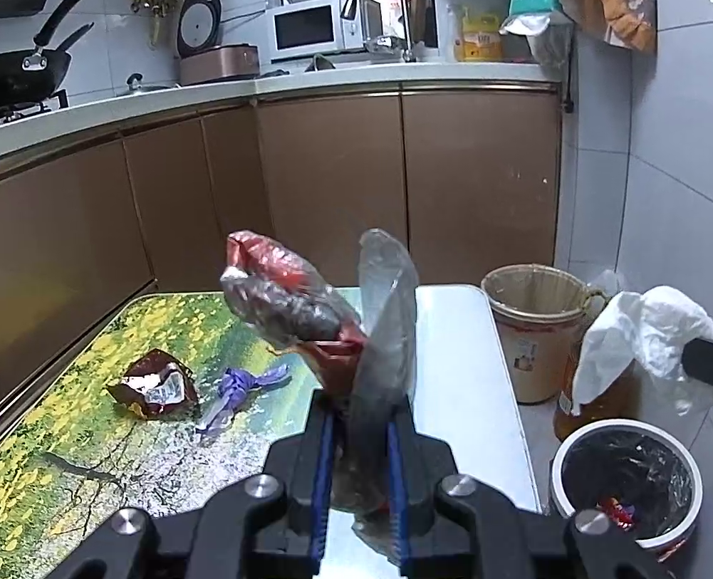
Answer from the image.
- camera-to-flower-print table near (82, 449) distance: 39 centimetres
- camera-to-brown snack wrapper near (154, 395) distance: 43 centimetres
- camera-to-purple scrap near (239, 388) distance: 44 centimetres
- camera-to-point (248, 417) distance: 43 centimetres
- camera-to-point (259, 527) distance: 7 centimetres
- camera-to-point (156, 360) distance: 47 centimetres
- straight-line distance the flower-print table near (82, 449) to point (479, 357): 46 centimetres
